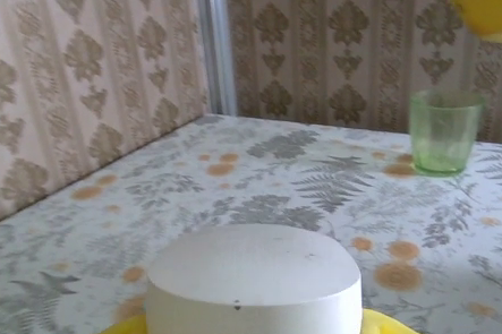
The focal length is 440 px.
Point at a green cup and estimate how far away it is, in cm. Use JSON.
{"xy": [443, 117], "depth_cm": 50.2}
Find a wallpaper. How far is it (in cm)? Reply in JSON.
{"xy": [43, 48], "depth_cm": 56.7}
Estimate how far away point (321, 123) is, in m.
0.812
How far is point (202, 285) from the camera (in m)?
0.070
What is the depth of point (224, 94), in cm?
87.3
